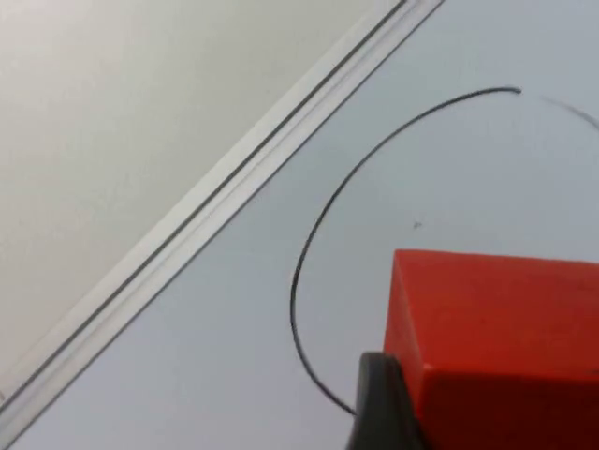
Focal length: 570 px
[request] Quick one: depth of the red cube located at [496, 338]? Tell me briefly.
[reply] From the lens, the red cube located at [496, 338] is about 89 millimeters away.
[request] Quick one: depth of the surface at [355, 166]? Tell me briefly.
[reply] From the lens, the surface at [355, 166] is about 208 millimeters away.
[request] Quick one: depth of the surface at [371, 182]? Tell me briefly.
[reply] From the lens, the surface at [371, 182] is about 207 millimeters away.
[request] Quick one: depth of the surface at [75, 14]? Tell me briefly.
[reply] From the lens, the surface at [75, 14] is about 220 millimeters away.
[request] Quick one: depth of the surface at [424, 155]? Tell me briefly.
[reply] From the lens, the surface at [424, 155] is about 209 millimeters away.
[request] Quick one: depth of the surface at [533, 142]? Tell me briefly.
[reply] From the lens, the surface at [533, 142] is about 210 millimeters away.
